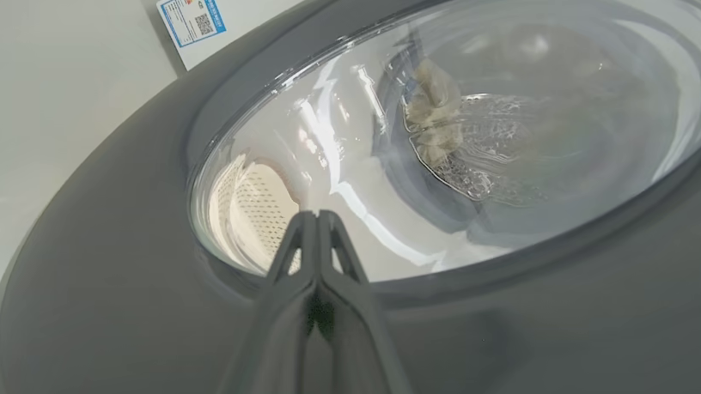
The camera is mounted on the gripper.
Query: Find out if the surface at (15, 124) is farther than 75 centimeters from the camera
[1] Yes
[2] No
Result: [2]
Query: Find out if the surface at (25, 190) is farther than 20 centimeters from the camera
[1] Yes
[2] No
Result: [1]
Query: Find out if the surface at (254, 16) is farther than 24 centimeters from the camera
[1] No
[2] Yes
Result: [2]
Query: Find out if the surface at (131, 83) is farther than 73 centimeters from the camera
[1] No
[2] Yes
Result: [1]
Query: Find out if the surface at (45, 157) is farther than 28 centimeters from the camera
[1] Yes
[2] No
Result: [1]
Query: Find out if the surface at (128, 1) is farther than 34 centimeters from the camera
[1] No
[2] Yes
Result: [2]
